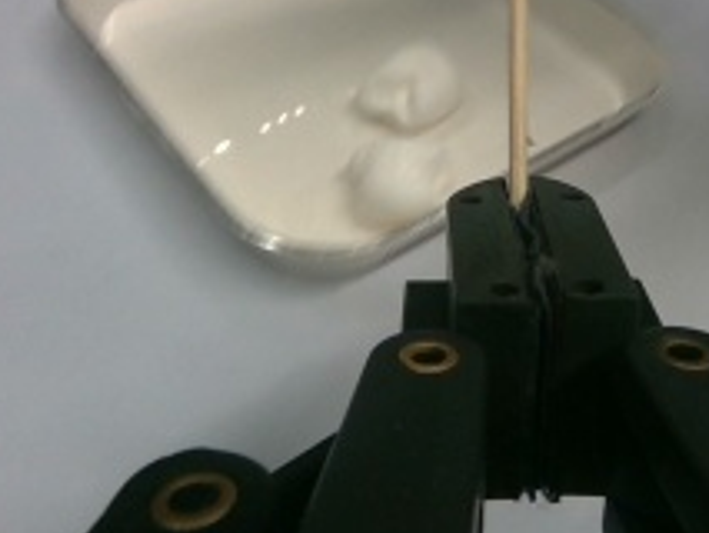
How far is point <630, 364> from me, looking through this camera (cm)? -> Point <630, 364> sits about 7.0 cm away.
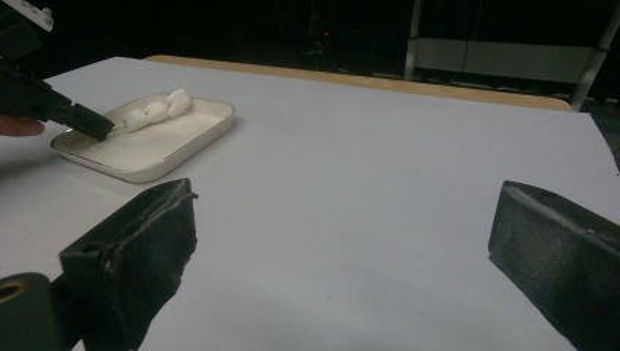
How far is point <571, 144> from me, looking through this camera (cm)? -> Point <571, 144> sits about 30.5 cm away.
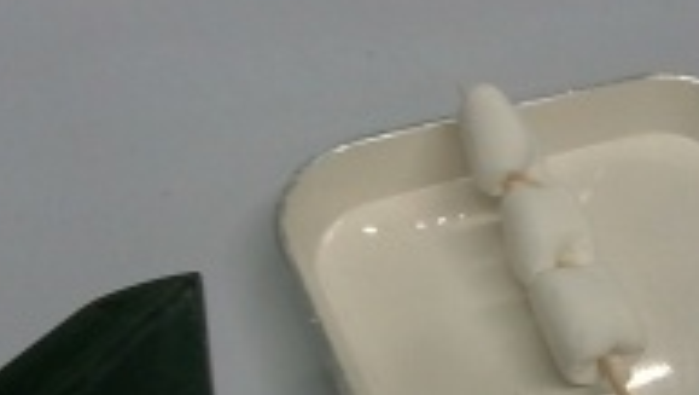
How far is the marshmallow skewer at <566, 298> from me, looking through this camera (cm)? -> The marshmallow skewer at <566, 298> sits about 18.4 cm away.
